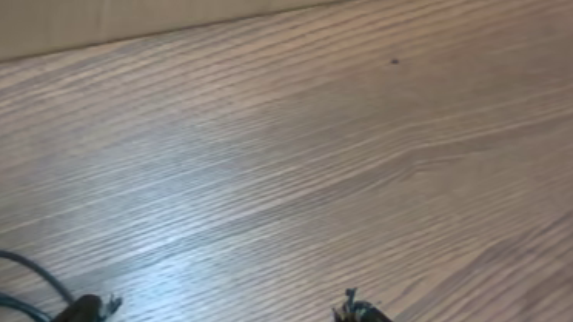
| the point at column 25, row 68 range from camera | 35.0 centimetres. |
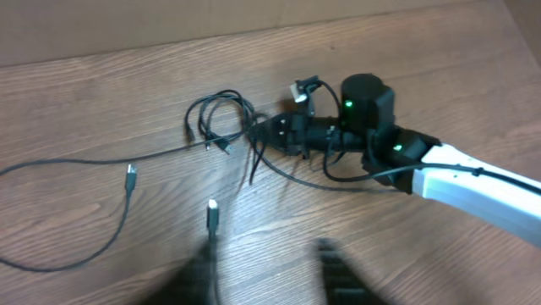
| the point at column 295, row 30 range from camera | 60.0 centimetres. |
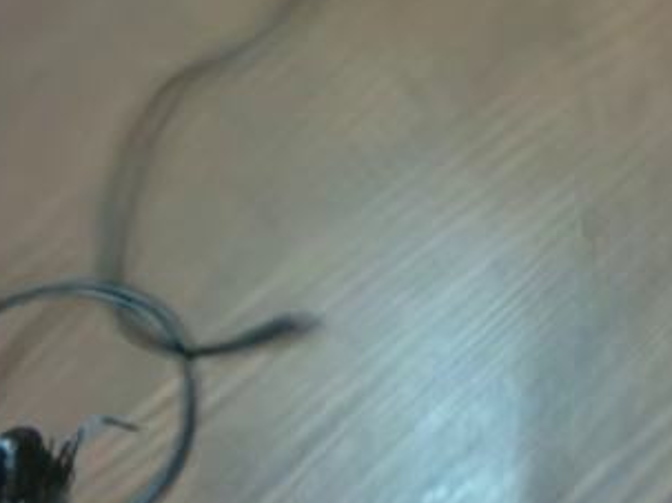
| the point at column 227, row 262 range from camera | 37.7 centimetres. |
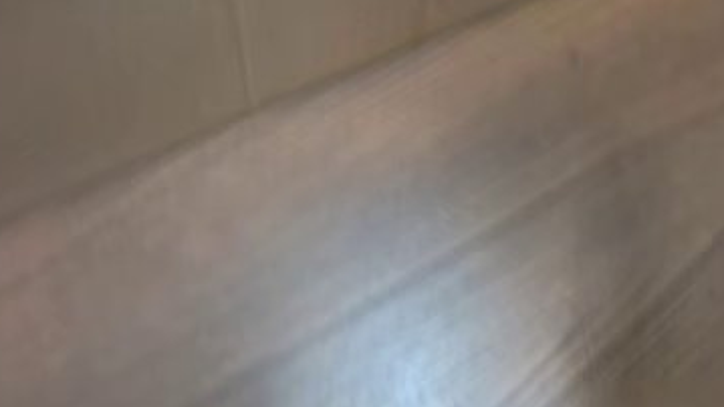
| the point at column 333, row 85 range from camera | 51.9 centimetres. |
